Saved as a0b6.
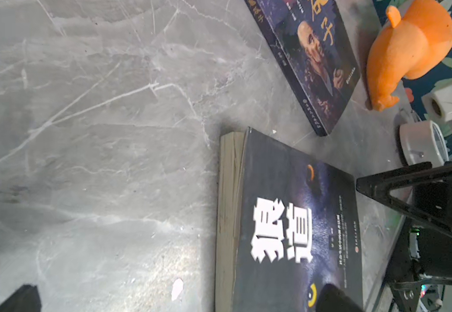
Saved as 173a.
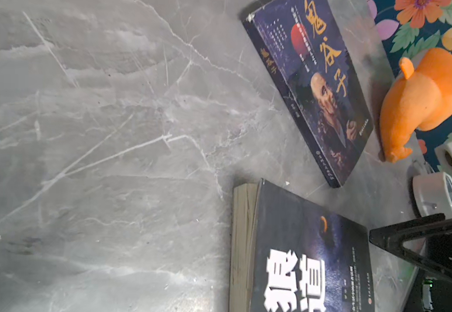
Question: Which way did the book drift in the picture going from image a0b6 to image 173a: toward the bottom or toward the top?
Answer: toward the bottom

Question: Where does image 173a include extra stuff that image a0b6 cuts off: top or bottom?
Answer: top

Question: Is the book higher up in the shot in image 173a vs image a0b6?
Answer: no

